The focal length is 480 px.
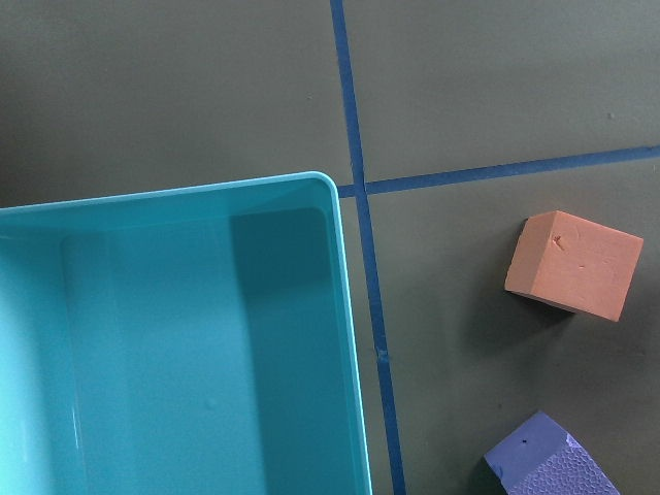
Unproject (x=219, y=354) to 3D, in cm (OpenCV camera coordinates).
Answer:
(-9.1, 8.5, 39.1)

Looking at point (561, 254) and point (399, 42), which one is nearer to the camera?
point (561, 254)

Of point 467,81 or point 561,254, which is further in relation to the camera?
point 467,81

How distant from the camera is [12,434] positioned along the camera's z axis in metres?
0.35

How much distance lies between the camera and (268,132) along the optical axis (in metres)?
0.39

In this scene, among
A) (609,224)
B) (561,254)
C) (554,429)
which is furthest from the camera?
(609,224)

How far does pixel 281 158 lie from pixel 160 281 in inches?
5.54

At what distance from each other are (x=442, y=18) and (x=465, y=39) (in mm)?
26

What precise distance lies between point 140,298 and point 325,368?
161mm

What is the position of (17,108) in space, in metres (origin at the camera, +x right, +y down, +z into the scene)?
(-0.261, -0.118, 0.397)

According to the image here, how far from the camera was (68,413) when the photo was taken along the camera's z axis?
39.0 centimetres

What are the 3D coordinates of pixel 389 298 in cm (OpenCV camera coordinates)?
(4.8, 3.9, 39.0)

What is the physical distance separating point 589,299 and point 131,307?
1.137ft

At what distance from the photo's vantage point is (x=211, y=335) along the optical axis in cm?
39.1

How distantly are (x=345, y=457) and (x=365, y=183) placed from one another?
8.80 inches

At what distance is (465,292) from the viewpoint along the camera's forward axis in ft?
1.28

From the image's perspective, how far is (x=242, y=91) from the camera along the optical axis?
0.39 meters

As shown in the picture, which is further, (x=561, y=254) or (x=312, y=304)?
(x=312, y=304)

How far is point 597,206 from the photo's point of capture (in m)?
0.39

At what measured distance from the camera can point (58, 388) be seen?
1.266ft

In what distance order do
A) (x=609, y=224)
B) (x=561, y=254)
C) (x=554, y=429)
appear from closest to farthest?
(x=561, y=254) → (x=554, y=429) → (x=609, y=224)

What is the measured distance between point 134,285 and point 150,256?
1.06 inches

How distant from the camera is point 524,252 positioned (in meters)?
0.37
